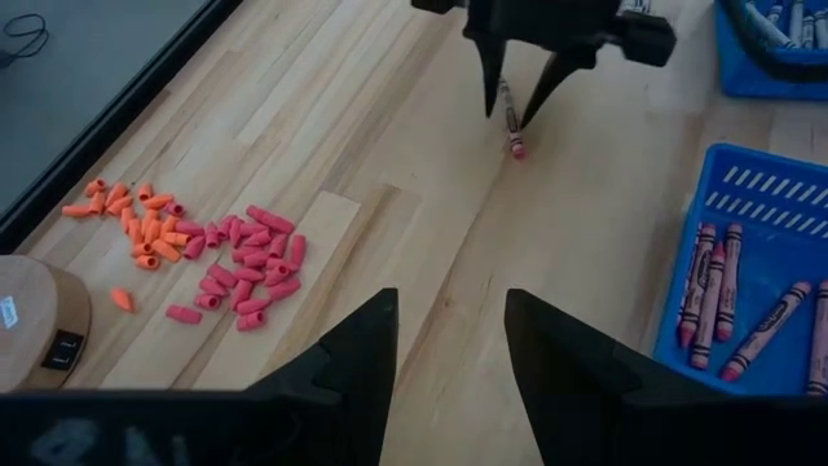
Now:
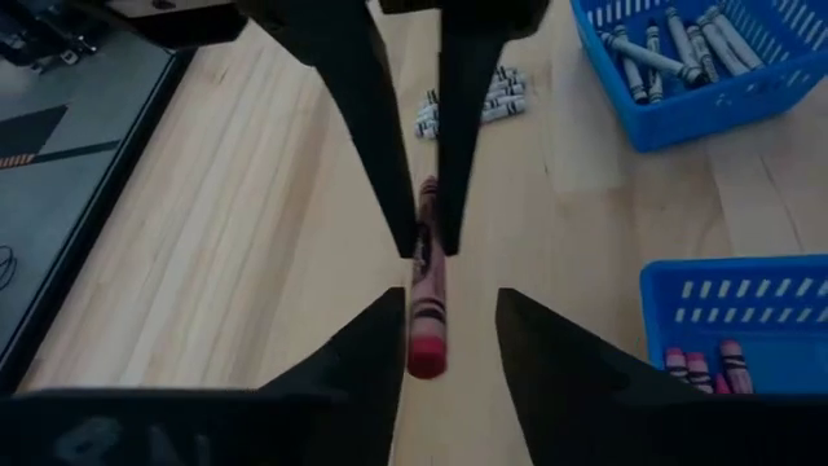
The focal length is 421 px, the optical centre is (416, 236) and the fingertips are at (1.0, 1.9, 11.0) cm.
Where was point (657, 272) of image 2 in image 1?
[721, 151]
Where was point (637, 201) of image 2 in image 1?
[706, 127]
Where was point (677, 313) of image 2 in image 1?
[710, 196]
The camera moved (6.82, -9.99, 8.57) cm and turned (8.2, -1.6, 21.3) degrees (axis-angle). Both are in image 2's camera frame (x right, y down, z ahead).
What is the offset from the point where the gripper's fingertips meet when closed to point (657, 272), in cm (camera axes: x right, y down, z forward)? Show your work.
Same point in image 1: (721, 151)
Lens distortion: small
Without the rotation = (721, 151) rotated by (-8.2, 1.6, -21.3) degrees = (687, 106)
Disparity in y = 106 - 272 = -166 px
Pixels from centre = 106 - 236 = -130 px
Depth = (focal length * move down - pixels from centre * move ahead) / disparity = (421 * (-9.99) - (-130) * 8.57) / (-166) = (-4205.79 - (-1114.1)) / (-166) = -3091.69 / (-166) = 18.6 cm
Right of the camera = (x - centre x) * depth / focal length = (657 - 416) * 18.6 / 421 = 10.6 cm
Down from the camera = (y - centre y) * depth / focal length = (272 - 236) * 18.6 / 421 = 1.6 cm
From the fingertips = (right, down, depth) - fingertips = (10.6, 1.6, 18.6) - (1.0, 1.9, 11.0) = (9.6, -0.3, 7.6) cm
Between the fingers? no
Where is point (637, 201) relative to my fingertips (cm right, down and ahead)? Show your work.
Same point in image 1: (706, 127)
Lens distortion: small
Without the rotation = (706, 127) rotated by (-8.2, 1.6, -21.3) degrees = (663, 90)
Disparity in y = 90 - 201 = -111 px
Pixels from centre = 90 - 236 = -146 px
Depth = (focal length * move down - pixels from centre * move ahead) / disparity = (421 * (-9.99) - (-146) * 8.57) / (-111) = (-4205.79 - (-1251.22)) / (-111) = -2954.57 / (-111) = 26.6 cm
Right of the camera = (x - centre x) * depth / focal length = (637 - 416) * 26.6 / 421 = 14.0 cm
Down from the camera = (y - centre y) * depth / focal length = (201 - 236) * 26.6 / 421 = -2.2 cm
From the fingertips = (right, down, depth) - fingertips = (14.0, -2.2, 26.6) - (1.0, 1.9, 11.0) = (13.0, -4.1, 15.6) cm
Between the fingers? no
